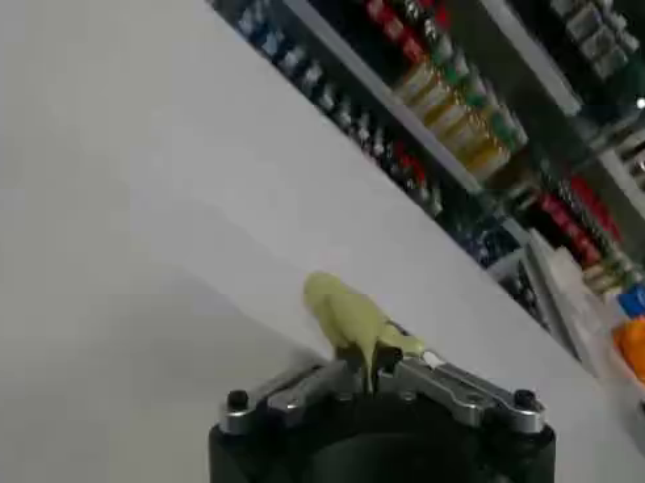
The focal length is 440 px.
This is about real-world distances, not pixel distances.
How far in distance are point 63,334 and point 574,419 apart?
2.150ft

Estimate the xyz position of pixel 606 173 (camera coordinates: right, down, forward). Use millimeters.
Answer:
(1045, -249, 1542)

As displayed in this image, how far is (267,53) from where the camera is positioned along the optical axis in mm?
1203

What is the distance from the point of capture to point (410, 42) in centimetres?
115.7

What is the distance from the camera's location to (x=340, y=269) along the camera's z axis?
389mm

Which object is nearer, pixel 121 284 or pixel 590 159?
pixel 121 284

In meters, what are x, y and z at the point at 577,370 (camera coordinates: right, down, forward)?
(0.452, 0.229, 0.741)

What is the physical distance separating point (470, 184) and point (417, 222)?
84.6 centimetres

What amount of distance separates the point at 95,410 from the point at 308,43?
1346 mm

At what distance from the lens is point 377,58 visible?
1212mm

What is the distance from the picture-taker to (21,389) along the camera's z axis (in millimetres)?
174

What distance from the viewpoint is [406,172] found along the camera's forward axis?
1362 millimetres

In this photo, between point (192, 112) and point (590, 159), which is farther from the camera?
point (590, 159)

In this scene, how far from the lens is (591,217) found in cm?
142.1

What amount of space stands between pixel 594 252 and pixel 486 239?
0.374 m

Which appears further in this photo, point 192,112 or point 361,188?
point 361,188

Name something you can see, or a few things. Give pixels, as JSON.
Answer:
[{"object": "lime fabric", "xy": [347, 315]}]

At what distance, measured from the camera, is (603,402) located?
2.459 ft
